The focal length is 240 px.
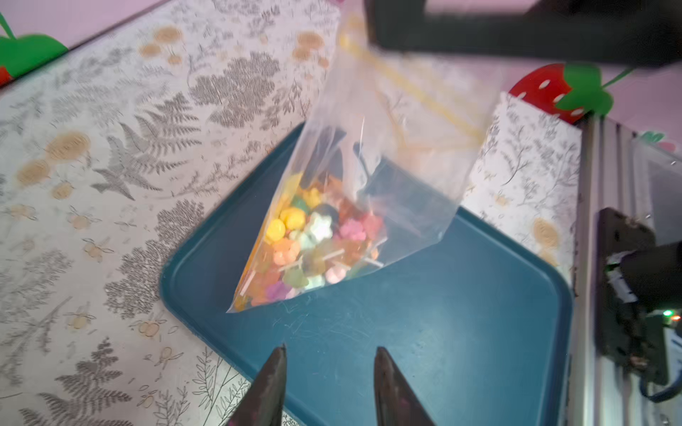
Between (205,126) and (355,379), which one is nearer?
(355,379)

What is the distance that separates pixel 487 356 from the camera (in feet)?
0.79

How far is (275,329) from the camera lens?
0.22m

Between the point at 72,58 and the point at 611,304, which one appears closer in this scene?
the point at 611,304

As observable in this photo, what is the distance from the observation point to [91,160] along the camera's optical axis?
27.4cm

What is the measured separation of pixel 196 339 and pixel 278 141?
23.0cm

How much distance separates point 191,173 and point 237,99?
12.5 centimetres

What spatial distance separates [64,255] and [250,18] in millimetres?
420

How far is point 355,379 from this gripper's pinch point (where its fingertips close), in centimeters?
14.5

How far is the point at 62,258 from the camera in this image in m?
0.23

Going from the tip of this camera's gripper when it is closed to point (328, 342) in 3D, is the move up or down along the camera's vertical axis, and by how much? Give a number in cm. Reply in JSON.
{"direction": "down", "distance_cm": 5.5}

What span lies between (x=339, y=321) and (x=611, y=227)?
38.4 cm

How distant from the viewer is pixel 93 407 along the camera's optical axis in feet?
0.62

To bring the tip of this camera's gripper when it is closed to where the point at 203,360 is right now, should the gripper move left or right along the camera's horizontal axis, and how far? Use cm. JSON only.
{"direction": "left", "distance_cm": 11.4}

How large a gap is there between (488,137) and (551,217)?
137 mm

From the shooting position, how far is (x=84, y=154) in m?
0.28

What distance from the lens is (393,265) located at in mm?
261

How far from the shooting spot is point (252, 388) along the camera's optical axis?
7.2 cm

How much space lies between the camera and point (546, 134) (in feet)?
1.27

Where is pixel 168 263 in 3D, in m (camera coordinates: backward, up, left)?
(-0.232, -0.039, 0.159)

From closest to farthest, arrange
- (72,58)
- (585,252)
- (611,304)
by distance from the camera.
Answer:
1. (611,304)
2. (585,252)
3. (72,58)

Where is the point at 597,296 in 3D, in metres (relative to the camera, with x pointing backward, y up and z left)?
(-0.281, -0.085, -0.314)

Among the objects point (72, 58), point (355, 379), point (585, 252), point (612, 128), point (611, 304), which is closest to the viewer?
point (355, 379)

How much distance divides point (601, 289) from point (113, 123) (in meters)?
0.63

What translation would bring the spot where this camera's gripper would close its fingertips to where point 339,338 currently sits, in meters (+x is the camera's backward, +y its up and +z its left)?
(-0.129, -0.053, -0.006)

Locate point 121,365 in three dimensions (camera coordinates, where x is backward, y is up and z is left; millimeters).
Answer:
(-203, -116, 181)

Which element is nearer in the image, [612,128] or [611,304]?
[611,304]
